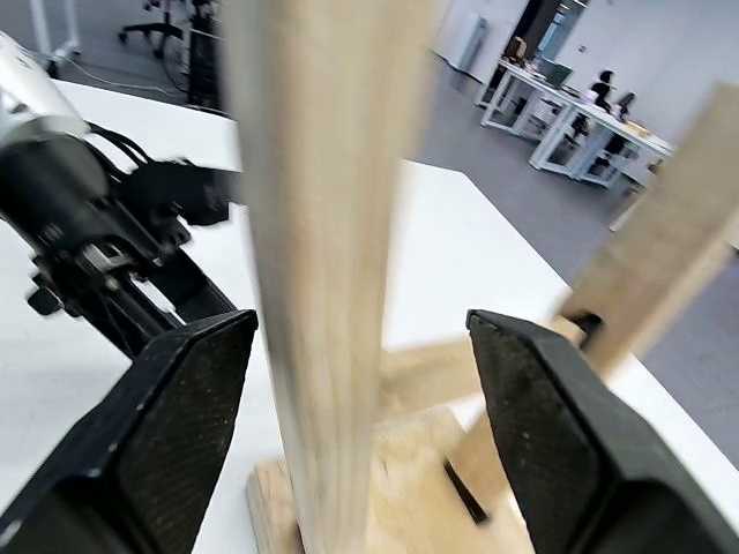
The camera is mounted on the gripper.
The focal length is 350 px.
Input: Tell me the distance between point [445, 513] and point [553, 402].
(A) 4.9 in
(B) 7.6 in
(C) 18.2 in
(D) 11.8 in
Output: (B) 7.6 in
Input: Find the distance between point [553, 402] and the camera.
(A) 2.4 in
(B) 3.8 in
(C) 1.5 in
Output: (A) 2.4 in
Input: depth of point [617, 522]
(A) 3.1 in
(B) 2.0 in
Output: (B) 2.0 in
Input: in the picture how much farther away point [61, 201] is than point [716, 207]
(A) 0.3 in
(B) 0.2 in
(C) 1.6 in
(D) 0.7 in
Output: (C) 1.6 in
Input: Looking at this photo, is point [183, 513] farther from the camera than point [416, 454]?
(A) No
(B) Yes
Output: (A) No
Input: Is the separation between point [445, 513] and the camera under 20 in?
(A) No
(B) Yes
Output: (B) Yes
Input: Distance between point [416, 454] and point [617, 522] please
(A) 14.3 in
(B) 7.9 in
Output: (B) 7.9 in
